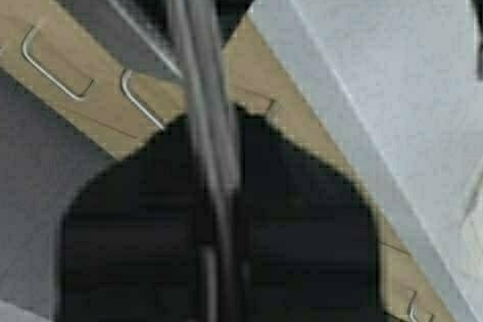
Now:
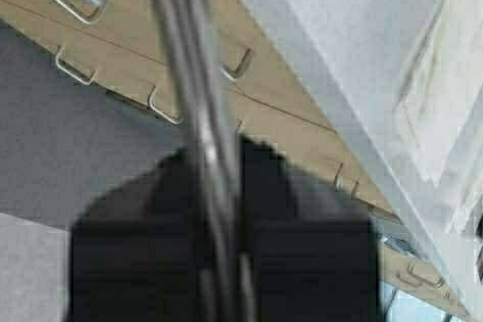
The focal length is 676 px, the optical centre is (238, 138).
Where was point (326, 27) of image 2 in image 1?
[389, 133]
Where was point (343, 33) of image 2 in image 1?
[406, 141]
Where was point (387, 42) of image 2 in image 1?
[450, 156]
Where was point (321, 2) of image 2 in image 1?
[384, 110]
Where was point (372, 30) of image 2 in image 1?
[434, 142]
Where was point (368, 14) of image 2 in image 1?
[430, 127]
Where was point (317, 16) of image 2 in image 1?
[380, 122]
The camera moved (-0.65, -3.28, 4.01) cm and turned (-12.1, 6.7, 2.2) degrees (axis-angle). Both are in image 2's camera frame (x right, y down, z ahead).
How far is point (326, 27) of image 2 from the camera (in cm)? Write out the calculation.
In image 1: (389, 133)
Lens distortion: small
Corrected for the turn = (389, 133) rotated by (12.1, -6.7, -2.2) degrees = (307, -15)
Shift in y = -15 - 27 = -42 px
Pixels from centre = -15 - 138 = -153 px
Depth = (focal length × move down - pixels from centre × move ahead) / shift = (676 × (-3.28) - (-153) × 4.01) / (-42) = (-2217.28 - (-613.53)) / (-42) = -1603.75 / (-42) = 38.2 cm
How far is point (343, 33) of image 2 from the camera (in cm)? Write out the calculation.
In image 1: (406, 141)
Lens distortion: small
Corrected for the turn = (406, 141) rotated by (12.1, -6.7, -2.2) degrees = (324, -7)
Shift in y = -7 - 33 = -40 px
Pixels from centre = -7 - 138 = -145 px
Depth = (focal length × move down - pixels from centre × move ahead) / shift = (676 × (-3.28) - (-145) × 4.01) / (-40) = (-2217.28 - (-581.45)) / (-40) = -1635.83 / (-40) = 40.9 cm
